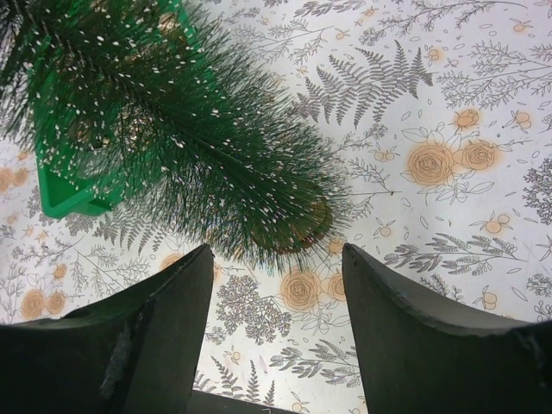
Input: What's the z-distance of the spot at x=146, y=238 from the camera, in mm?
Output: I'd say 403 mm.
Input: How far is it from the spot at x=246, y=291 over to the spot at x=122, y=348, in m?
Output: Straight line: 0.285 m.
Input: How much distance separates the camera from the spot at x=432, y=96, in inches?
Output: Somewhere near 13.3 in.
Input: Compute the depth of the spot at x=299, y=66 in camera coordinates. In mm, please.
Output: 398 mm.
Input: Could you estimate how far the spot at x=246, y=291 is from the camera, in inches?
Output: Depth: 13.6 in.
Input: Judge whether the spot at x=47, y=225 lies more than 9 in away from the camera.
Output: Yes.
